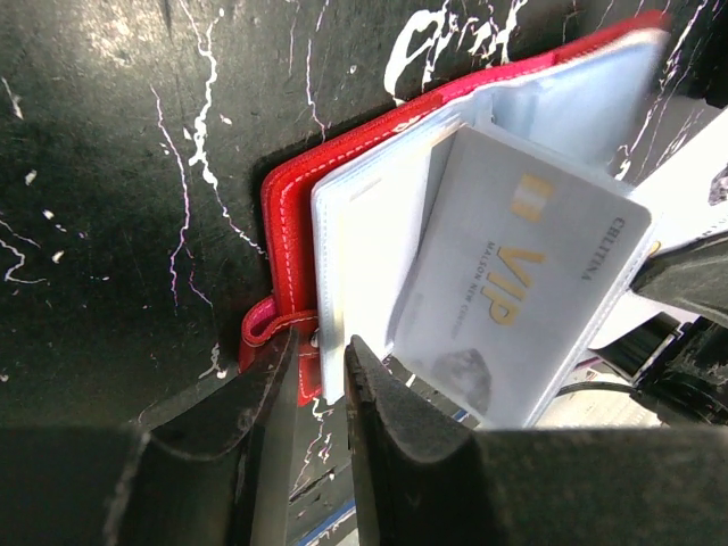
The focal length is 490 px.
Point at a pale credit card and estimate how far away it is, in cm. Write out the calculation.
Pixel: (537, 236)
Endpoints: (421, 247), (600, 323)
Size in the image = √((600 − 421)² + (323 − 247)²) = 194 px
Real size ≈ 5.4 cm
Distance from the camera = focal length × real size / size in the image = 490 × 5.4 / 194 = 13.6 cm
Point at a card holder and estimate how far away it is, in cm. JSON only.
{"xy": [584, 80], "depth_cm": 16.0}
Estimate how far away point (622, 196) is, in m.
0.112
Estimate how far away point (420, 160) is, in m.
0.129
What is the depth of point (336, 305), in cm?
13.7
